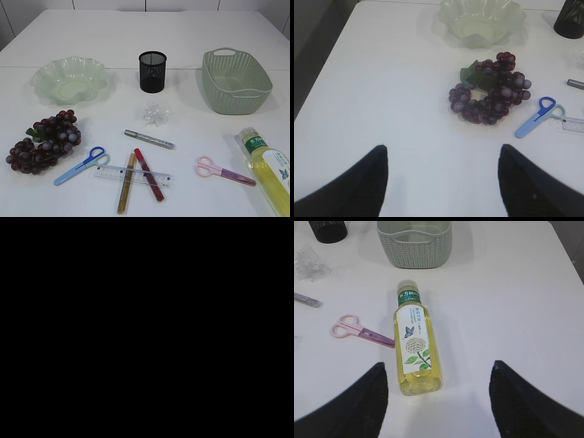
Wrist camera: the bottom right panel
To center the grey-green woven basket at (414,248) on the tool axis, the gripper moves 3.9 centimeters to the left and 2.2 centimeters up.
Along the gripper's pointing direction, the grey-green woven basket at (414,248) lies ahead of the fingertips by 36.7 centimeters.
